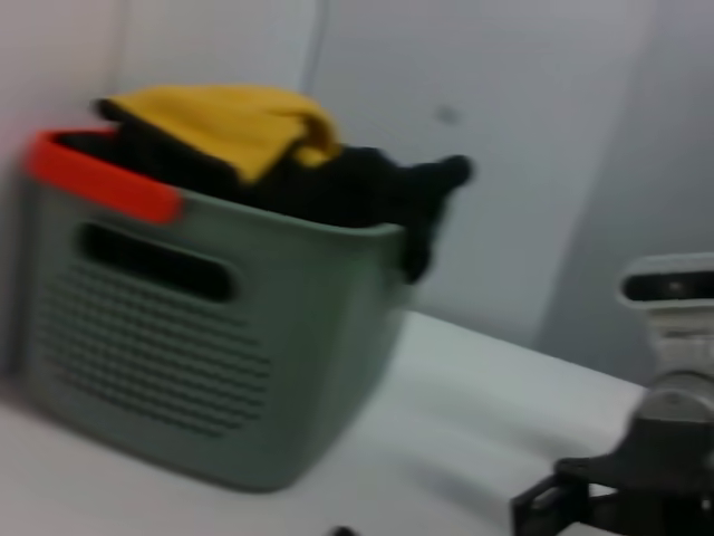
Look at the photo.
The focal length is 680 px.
**does the spot at (121, 448) exceed 0.83 m in distance from the camera
(Y/N)**
N

**Say how far the spot at (121, 448) is from the spot at (115, 456).**
Straight line: 0.010 m.

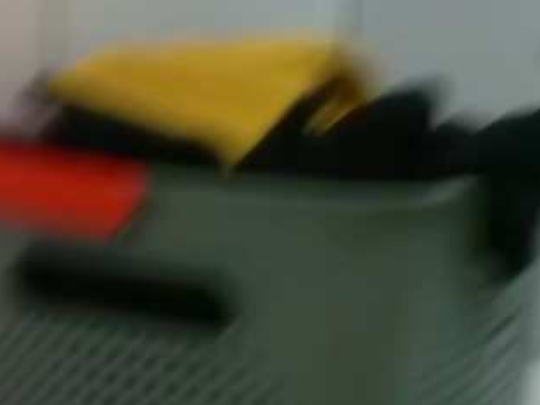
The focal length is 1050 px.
**does the spot at (376, 314) exceed 0.81 m in distance from the camera
(Y/N)**
N

**Say how far the spot at (239, 298) is from the spot at (376, 314).**
Straight line: 0.057 m.

